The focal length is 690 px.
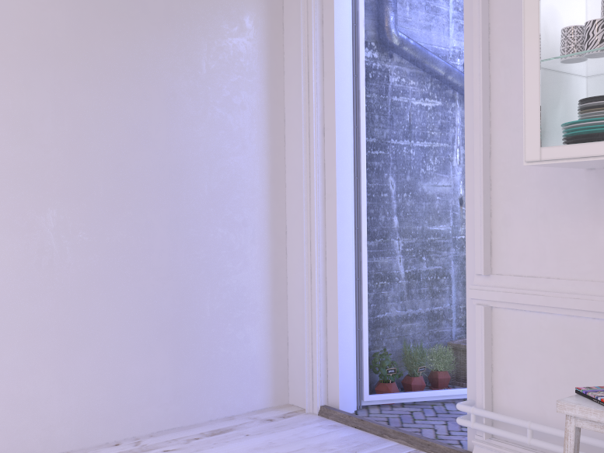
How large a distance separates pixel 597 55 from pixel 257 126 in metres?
2.04

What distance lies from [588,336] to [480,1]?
139 centimetres

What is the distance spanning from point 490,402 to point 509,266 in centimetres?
57

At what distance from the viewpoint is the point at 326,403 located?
3765 millimetres

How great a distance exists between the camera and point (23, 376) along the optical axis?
3011 mm

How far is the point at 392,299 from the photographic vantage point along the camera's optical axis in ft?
12.7

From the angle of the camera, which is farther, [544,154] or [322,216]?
[322,216]

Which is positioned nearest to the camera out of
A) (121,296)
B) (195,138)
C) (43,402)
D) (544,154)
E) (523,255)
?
(544,154)

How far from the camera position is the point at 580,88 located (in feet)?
7.07

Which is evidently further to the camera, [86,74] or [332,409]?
[332,409]

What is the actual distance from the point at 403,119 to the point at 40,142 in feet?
6.36

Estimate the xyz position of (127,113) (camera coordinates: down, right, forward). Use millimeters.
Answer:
(-553, -852, 3323)

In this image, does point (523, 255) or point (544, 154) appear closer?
point (544, 154)

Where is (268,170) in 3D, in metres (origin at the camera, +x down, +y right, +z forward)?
(-0.31, -0.19, 3.87)

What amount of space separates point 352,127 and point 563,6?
1.69 m

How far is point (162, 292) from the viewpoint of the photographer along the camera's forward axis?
345 cm

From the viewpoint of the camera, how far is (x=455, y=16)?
12.9ft

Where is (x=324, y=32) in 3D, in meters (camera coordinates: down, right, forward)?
(-1.05, 0.12, 3.73)

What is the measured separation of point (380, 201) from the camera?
3846 mm

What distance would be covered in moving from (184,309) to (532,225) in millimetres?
1754

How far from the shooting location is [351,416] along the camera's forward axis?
140 inches

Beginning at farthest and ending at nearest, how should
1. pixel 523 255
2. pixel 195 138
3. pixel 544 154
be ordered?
pixel 195 138
pixel 523 255
pixel 544 154

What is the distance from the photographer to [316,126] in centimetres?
371
